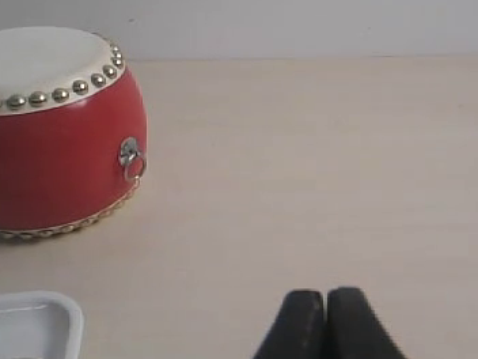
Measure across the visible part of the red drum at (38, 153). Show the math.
True span ≈ 14.2 cm
Endpoints: (10, 30), (57, 232)
Span in the image = √((57 - 10)² + (232 - 30)²) = 207 px
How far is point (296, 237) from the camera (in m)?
0.44
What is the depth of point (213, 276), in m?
0.41
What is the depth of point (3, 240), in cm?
43.4
